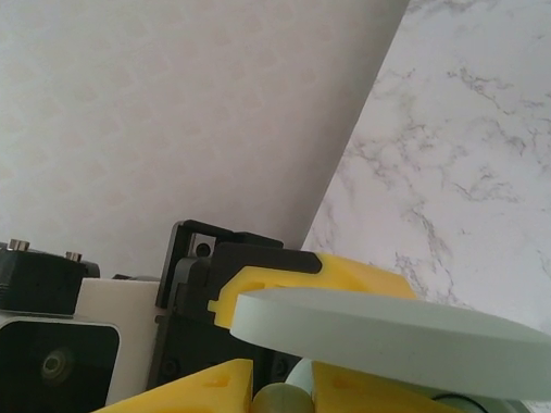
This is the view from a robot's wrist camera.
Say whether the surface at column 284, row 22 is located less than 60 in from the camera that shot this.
Yes.

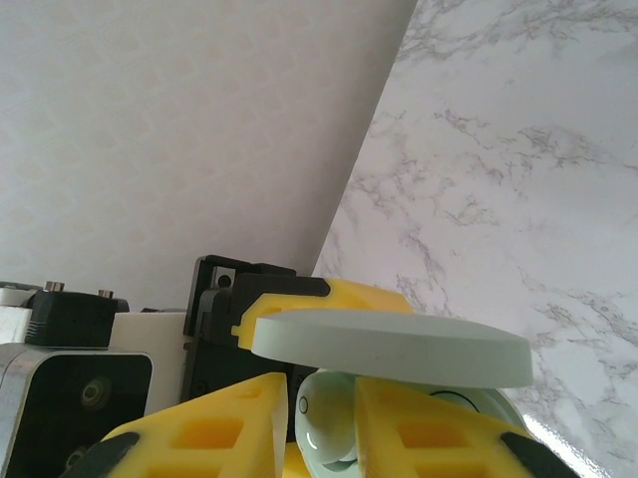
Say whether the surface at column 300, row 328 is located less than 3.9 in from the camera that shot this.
Yes.

